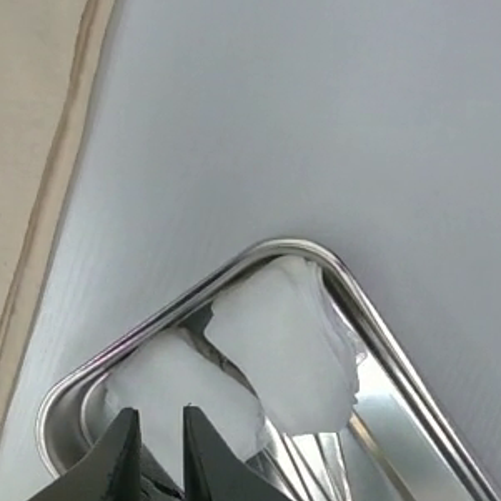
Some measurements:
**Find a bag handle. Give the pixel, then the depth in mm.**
I don't see a bag handle.

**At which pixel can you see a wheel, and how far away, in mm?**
I can't tell, because I don't see any wheel.

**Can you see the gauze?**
Yes

